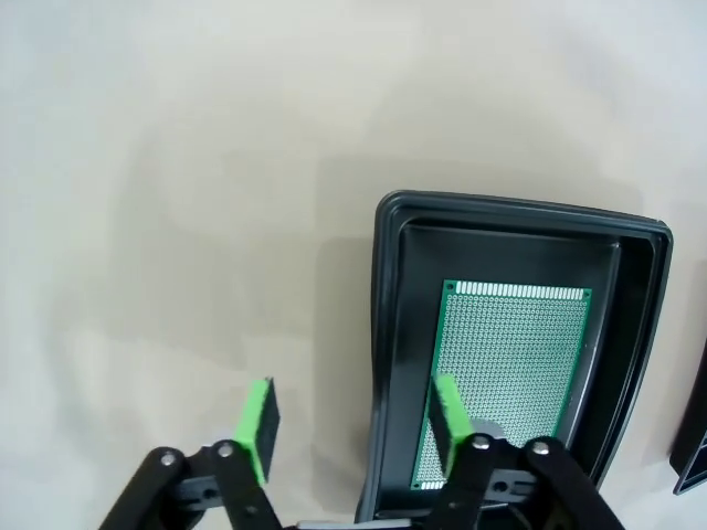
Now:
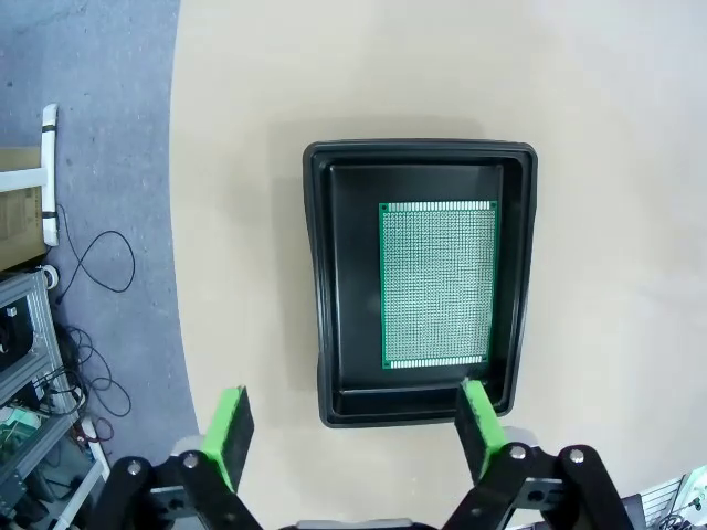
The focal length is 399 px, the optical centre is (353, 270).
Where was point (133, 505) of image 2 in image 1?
on the gripper
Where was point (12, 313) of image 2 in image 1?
out of view
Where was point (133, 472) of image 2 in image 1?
on the gripper
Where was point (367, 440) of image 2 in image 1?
out of view
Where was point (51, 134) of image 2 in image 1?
out of view
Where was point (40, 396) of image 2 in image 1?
out of view
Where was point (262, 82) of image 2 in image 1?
out of view
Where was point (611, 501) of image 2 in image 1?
on the gripper
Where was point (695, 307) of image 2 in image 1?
hidden
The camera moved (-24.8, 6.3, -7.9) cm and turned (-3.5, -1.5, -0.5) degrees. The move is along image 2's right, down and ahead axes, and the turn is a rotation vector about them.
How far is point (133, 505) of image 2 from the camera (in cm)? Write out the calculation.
Match in image 1: it moves with the camera, so can't triangulate
Depth by eye ≈ 8.2 cm
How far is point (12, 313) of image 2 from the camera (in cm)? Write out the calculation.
Match in image 1: out of view, so can't triangulate
Depth by eye ≈ 92.8 cm
